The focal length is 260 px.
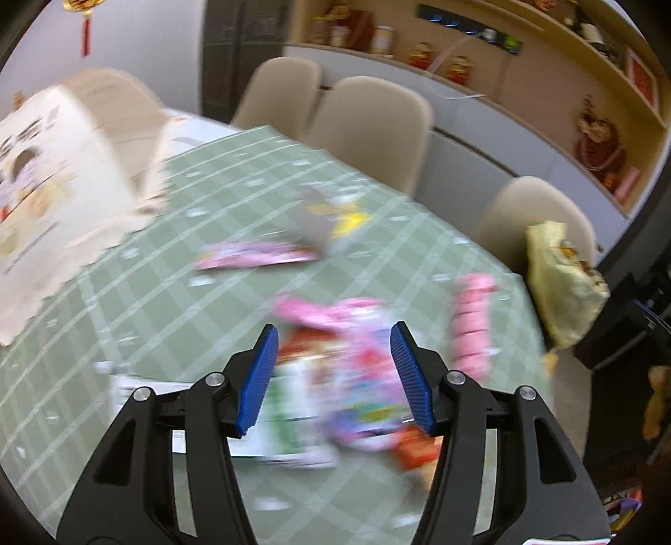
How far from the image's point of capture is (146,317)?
0.194 metres

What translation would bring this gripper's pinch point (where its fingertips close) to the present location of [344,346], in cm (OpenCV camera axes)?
(0.9, 2.6, 6.2)

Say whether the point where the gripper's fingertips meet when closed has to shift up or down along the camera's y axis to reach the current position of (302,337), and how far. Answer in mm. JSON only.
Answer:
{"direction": "down", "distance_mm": 22}

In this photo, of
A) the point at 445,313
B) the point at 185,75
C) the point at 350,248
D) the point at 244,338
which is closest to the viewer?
the point at 244,338

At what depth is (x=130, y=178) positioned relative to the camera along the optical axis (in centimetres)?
30.9

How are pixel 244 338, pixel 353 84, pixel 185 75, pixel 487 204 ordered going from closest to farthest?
pixel 244 338
pixel 353 84
pixel 487 204
pixel 185 75

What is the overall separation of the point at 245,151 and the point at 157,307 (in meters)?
0.321

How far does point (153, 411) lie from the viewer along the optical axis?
0.058 m

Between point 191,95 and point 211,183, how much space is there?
174.2 centimetres

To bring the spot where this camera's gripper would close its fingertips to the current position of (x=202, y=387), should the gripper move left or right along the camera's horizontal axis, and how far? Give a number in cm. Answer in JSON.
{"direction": "left", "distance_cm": 4.3}

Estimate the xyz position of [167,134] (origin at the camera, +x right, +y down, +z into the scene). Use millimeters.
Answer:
(-361, -290, 423)

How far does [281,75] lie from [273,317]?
114.0cm

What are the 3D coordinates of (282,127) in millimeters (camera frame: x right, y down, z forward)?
(-222, -616, 999)

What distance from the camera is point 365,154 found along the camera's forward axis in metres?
0.834

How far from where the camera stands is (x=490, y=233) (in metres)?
0.435

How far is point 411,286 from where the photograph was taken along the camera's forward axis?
0.280 m

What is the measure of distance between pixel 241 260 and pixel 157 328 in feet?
0.366

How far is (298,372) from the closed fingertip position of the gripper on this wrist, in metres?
0.062

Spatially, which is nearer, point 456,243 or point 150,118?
point 456,243

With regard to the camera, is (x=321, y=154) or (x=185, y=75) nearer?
(x=321, y=154)

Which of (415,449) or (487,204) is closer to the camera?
(415,449)

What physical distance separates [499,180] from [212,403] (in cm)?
103.2

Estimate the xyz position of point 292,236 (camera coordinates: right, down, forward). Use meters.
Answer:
(-0.046, -0.035, 0.295)

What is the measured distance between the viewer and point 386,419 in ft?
0.541

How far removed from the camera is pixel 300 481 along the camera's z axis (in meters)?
0.139

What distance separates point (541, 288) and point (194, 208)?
1.736 feet

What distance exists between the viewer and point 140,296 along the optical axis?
8.05 inches
